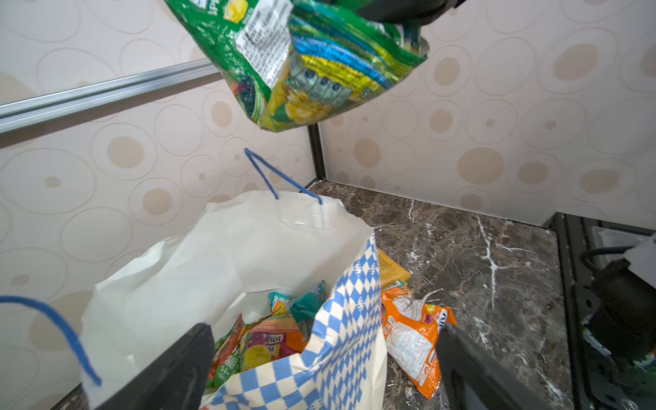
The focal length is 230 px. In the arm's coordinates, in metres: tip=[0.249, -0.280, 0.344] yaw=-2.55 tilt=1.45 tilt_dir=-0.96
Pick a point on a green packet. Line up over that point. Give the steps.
Green packet: pixel (304, 60)
Going straight down, the gripper lands: below the picture
Gap right in the picture ≈ 0.008 m
Gap up in the picture ≈ 0.056 m
Picture right, in the arm's axes = (cos(yaw), sin(yaw)) = (cos(-2.55), sin(-2.55)) = (-0.830, -0.558)
Picture up, in the arm's axes = (-sin(yaw), cos(yaw)) = (0.558, -0.830)
Move = gap right × picture right + gap up × picture up = 0.008 × (-0.830, -0.558) + 0.056 × (0.558, -0.830) = (0.025, -0.051) m
Target = tip + move = (0.249, -0.280) + (0.025, -0.051) = (0.274, -0.331) m
Length of the move = √(0.025² + (-0.051)²) = 0.057 m
Lined up before moving (within 0.02 m)? 0.057 ≥ 0.02, so no
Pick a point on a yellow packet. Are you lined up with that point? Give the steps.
Yellow packet: pixel (393, 272)
Going straight down, the gripper lands: below the picture
Gap right in the picture ≈ 0.092 m
Gap up in the picture ≈ 0.275 m
Picture right, in the arm's axes = (cos(yaw), sin(yaw)) = (cos(-2.55), sin(-2.55)) = (-0.830, -0.558)
Picture up, in the arm's axes = (-sin(yaw), cos(yaw)) = (0.558, -0.830)
Move = gap right × picture right + gap up × picture up = 0.092 × (-0.830, -0.558) + 0.275 × (0.558, -0.830) = (0.077, -0.280) m
Target = tip + move = (0.249, -0.280) + (0.077, -0.280) = (0.326, -0.560) m
Length of the move = √(0.077² + (-0.280)²) = 0.290 m
Lined up (within 0.02 m)? 0.290 ≥ 0.02, so no
